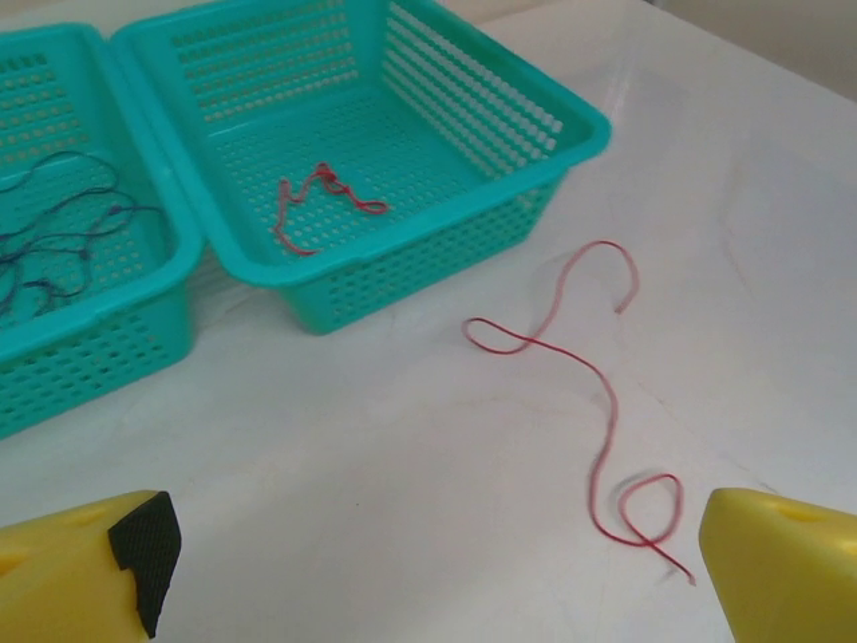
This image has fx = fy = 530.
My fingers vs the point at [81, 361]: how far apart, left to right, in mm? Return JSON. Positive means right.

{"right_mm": -198}

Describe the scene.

Two teal perforated baskets sit side by side on a pale surface, the left one holding dark blue strings and the right one a red string. Another red string lies loosely curled on the surface. Yellow gripper fingers show at the lower left and right edges.

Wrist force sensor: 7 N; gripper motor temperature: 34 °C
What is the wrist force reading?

The wrist force sensor reads 7 N.

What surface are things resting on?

They are resting on a smooth, whitish tabletop.

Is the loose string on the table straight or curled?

Curled, with loops

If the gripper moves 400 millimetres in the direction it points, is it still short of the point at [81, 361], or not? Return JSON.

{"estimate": false}

